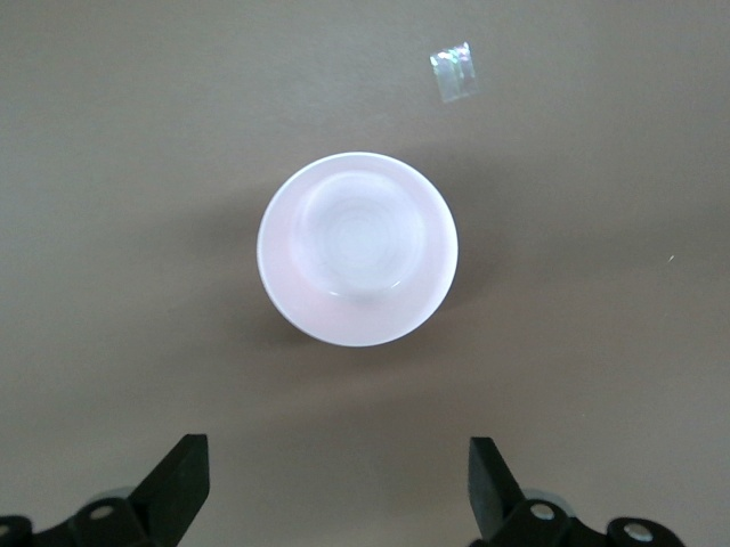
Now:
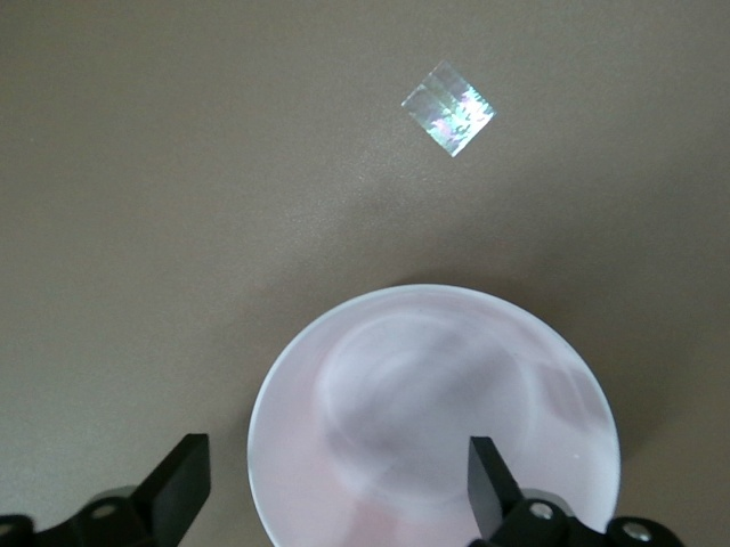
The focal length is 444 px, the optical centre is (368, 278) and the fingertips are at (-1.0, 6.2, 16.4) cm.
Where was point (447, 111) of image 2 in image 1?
[453, 74]
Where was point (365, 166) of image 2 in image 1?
[391, 80]
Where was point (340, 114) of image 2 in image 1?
[393, 39]
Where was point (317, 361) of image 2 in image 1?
[310, 184]
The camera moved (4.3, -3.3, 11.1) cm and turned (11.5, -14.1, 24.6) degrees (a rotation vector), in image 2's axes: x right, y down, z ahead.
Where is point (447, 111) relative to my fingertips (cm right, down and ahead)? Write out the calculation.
Match in image 1: (453, 74)
Lens distortion: small
Without the rotation = (453, 74) rotated by (-11.5, 14.1, -24.6) degrees = (484, 125)
Parallax in x = 484 - 447 = 37 px
Pixels from centre = 484 - 368 = 116 px
Depth = (focal length · move right - pixels from centre · move ahead) / parallax = (444 · 4.3 - 116 · 11.1) / 37 = (1909.2 - 1287.6) / 37 = 621.6 / 37 = 16.8 cm
Right of the camera = (x - centre x) · depth / focal length = (447 - 368) · 16.8 / 444 = 3.0 cm
Down from the camera = (y - centre y) · depth / focal length = (111 - 278) · 16.8 / 444 = -6.3 cm
From the fingertips = (right, down, depth) - fingertips = (3.0, -6.3, 16.8) - (-1.0, 6.2, 16.4) = (4.0, -12.5, 0.4) cm
Between the fingers? no
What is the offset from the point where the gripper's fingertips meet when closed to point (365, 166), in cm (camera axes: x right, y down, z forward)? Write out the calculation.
Match in image 1: (391, 80)
Lens distortion: small
Without the rotation = (391, 80) rotated by (-11.5, 14.1, -24.6) degrees = (432, 160)
Parallax in x = 432 - 365 = 67 px
Pixels from centre = 432 - 368 = 64 px
Depth = (focal length · move right - pixels from centre · move ahead) / parallax = (444 · 4.3 - 64 · 11.1) / 67 = (1909.2 - 710.4) / 67 = 1198.8 / 67 = 17.9 cm
Right of the camera = (x - centre x) · depth / focal length = (365 - 368) · 17.9 / 444 = -0.1 cm
Down from the camera = (y - centre y) · depth / focal length = (166 - 278) · 17.9 / 444 = -4.5 cm
From the fingertips = (right, down, depth) - fingertips = (-0.1, -4.5, 17.9) - (-1.0, 6.2, 16.4) = (0.9, -10.7, 1.5) cm
Between the fingers? no
